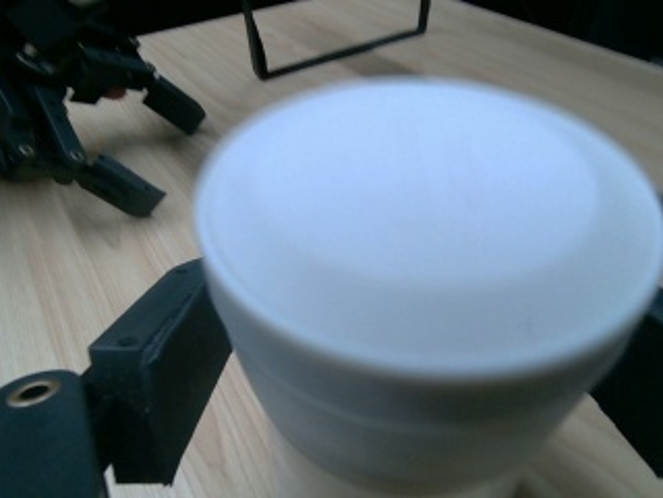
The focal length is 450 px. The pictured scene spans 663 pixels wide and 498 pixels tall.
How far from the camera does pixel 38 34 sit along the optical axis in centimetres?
22.2

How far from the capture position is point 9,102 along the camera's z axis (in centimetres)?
22.0

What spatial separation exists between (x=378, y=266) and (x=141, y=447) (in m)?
0.043

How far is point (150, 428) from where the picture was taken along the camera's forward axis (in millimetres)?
64

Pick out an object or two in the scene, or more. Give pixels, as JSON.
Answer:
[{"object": "container", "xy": [427, 270]}]

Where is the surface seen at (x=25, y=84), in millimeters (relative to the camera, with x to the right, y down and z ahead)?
(-152, -82, 230)

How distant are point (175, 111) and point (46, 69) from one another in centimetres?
8.0

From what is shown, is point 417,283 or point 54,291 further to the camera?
point 54,291

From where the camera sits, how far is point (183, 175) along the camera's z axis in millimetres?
275

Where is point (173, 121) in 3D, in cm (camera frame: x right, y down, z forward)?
(-10.5, -8.5, 30.3)

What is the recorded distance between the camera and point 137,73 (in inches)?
10.87

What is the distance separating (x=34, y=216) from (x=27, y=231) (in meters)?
0.013

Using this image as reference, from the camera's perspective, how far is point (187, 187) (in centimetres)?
26.6

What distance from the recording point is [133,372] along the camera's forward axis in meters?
0.063

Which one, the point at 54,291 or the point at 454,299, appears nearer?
the point at 454,299

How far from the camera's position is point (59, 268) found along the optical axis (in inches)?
8.66
